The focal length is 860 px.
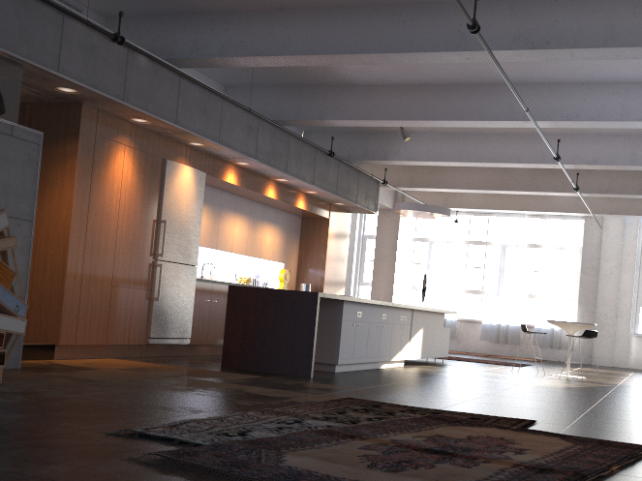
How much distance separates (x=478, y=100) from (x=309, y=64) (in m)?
2.92

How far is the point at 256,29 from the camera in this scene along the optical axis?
31.5ft

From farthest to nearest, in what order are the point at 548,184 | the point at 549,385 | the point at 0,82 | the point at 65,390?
the point at 548,184
the point at 549,385
the point at 0,82
the point at 65,390

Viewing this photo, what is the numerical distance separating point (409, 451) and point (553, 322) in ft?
34.5

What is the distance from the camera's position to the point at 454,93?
11.7 metres

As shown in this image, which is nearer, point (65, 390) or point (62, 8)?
point (65, 390)

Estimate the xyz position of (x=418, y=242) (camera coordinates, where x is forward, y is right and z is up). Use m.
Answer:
(23.60, 2.70, -0.06)

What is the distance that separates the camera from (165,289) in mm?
10677

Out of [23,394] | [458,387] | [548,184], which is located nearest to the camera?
[23,394]

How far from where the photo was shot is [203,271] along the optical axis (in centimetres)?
1316

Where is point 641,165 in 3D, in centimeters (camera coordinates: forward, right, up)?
(1340, 504, 117)

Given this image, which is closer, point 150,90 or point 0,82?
point 0,82

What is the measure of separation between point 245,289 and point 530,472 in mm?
6059

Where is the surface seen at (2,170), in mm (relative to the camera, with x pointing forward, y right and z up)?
(7514, -2728, 591)

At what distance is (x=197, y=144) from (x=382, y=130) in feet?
15.8

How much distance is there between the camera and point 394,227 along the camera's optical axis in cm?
2080

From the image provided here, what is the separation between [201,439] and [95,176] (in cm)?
554

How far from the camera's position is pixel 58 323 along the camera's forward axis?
9023mm

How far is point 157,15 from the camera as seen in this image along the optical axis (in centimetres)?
1008

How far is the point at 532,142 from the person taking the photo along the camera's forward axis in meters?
14.1

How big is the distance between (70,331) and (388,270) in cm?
1236

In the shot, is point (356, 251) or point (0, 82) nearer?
point (0, 82)

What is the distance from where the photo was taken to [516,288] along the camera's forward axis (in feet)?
72.9
